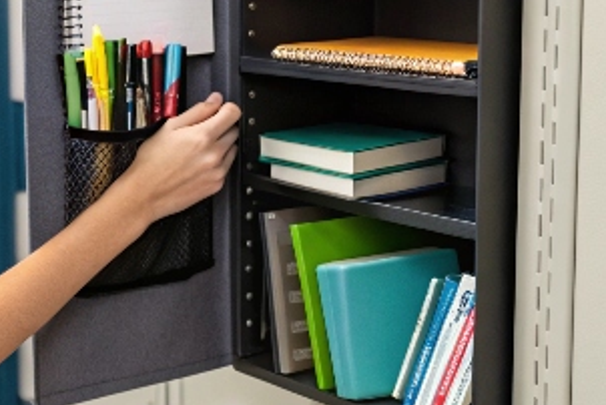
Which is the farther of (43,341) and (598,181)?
(43,341)

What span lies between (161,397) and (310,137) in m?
0.88

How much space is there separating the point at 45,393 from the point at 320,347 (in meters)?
0.36

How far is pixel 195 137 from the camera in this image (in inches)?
64.0

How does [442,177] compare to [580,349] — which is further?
[442,177]

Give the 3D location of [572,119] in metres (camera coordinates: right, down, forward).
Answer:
(0.30, -0.09, 1.39)

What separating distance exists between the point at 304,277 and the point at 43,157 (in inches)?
14.6

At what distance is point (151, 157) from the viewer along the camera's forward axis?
161 centimetres

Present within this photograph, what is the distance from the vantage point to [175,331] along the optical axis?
1.73 meters

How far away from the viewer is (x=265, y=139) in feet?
5.57

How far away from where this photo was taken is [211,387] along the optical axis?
85.8 inches

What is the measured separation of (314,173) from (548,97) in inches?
13.6

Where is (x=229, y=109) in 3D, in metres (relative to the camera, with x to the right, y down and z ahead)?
(-0.10, -0.12, 1.67)

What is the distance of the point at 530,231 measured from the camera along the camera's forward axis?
4.78 ft

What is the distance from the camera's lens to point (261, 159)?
171 cm

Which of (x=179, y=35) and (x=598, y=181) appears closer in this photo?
(x=598, y=181)

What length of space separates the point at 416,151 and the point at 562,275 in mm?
310

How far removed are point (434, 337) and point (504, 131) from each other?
280 mm

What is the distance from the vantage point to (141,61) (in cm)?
159

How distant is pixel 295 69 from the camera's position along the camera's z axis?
1.60 m

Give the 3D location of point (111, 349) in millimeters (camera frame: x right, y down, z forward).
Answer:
(-255, 196, 1670)

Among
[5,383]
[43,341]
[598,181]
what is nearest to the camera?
[598,181]

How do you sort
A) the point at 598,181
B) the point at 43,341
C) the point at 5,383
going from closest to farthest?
the point at 598,181 → the point at 43,341 → the point at 5,383
